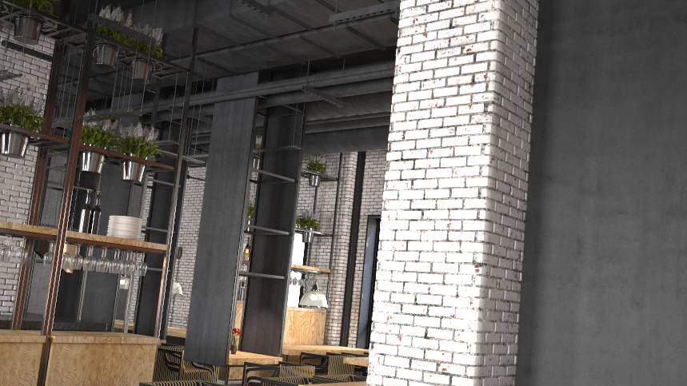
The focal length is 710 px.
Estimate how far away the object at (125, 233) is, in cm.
759.5
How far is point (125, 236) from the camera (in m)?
7.568
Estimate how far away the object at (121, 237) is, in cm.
758.8
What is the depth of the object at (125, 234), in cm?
759.3
